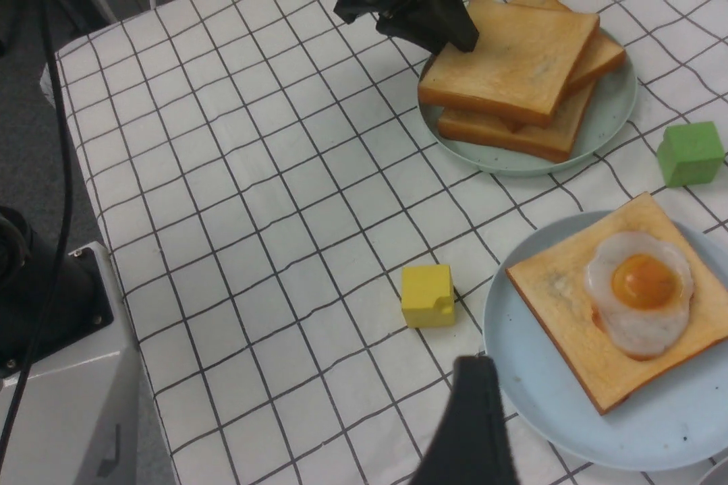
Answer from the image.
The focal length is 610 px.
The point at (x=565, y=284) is 1 inch above the work surface.
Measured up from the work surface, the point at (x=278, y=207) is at 0 inches.
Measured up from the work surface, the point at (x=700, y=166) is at 1 inch.
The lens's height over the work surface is 17 inches.
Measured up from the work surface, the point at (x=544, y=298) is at 1 inch.
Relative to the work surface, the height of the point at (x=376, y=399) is 0 inches.
